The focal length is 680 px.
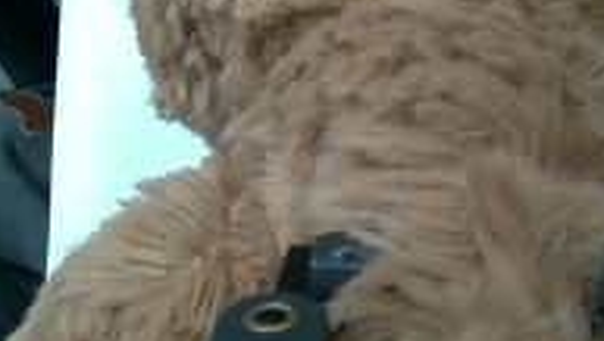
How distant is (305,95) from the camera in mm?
92

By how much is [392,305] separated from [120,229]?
0.058 metres

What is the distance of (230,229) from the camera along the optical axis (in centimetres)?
10.9

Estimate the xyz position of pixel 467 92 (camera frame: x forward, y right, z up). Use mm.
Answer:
(82, 21, 10)

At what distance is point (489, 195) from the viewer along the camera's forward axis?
3.04 inches

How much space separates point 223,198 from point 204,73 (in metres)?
0.022

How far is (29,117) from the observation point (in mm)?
388

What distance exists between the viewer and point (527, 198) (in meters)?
0.077

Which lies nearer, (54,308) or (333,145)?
(333,145)

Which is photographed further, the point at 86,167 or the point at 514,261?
the point at 86,167

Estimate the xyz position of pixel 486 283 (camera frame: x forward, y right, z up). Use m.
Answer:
(0.073, 0.020, -0.012)

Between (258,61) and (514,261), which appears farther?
(258,61)

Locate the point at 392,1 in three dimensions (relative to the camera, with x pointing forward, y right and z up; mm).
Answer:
(89, 12, 22)

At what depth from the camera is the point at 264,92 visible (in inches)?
3.99

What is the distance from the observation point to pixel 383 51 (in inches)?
3.43

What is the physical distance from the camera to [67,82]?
27.1cm

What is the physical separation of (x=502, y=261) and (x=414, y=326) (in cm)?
1.2

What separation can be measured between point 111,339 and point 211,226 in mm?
22

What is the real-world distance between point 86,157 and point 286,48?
0.577 ft

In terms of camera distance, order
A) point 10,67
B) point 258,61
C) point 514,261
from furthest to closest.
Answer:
point 10,67
point 258,61
point 514,261

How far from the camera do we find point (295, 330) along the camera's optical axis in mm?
70

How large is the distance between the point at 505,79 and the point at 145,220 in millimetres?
64

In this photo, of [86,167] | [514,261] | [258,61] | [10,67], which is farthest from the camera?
[10,67]
